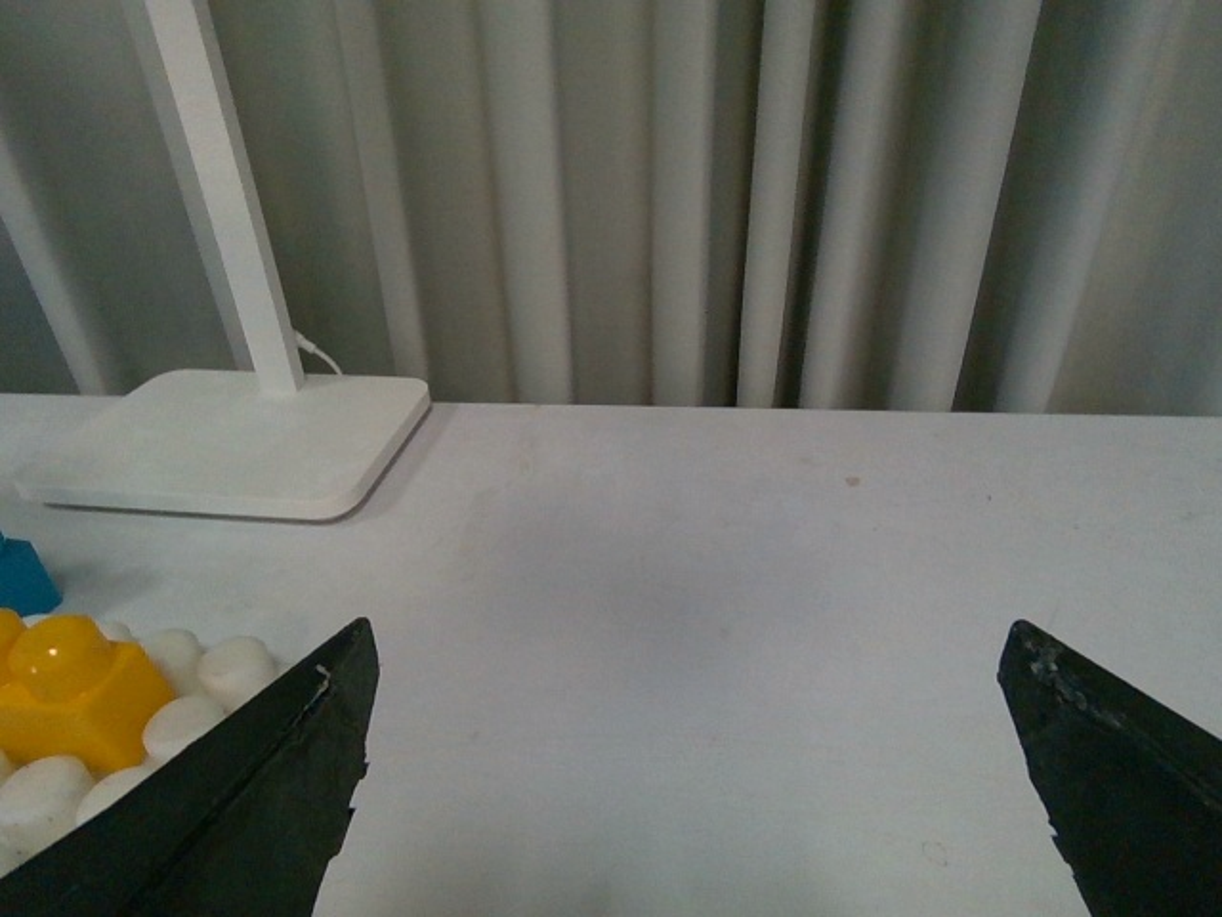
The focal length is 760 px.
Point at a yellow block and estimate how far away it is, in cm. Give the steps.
Position in the image: (83, 692)
Edges: (82, 760), (89, 619)
Span in the image = sqrt((89 - 82)^2 + (760 - 619)^2) = 141 px
Actual span: about 4.8 cm
Distance from the camera = focal length * actual span / span in the image = 760 * 4.8 / 141 = 25.9 cm
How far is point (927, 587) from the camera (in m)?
0.371
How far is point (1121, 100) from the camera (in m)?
0.421
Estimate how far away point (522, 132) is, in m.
0.479
